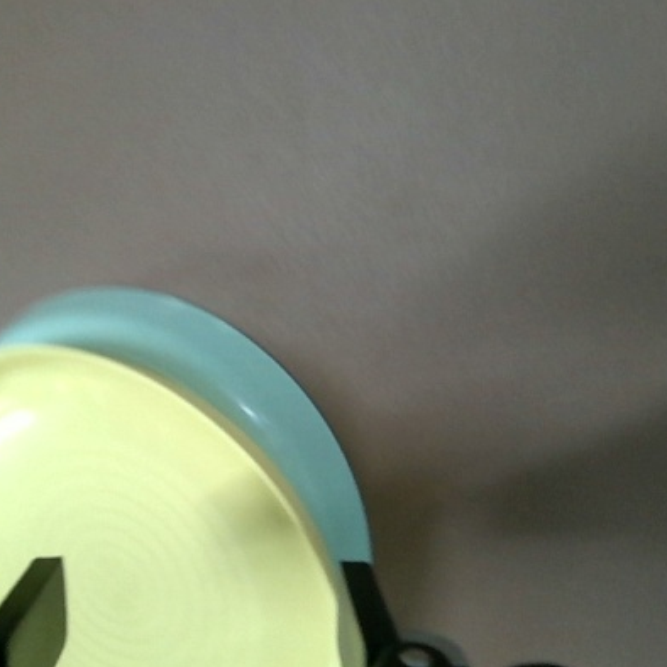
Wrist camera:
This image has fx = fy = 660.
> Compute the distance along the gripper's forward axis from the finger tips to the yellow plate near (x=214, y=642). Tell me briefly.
4.6 cm from the fingertips.
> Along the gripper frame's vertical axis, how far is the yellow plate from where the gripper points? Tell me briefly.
4.1 cm down.
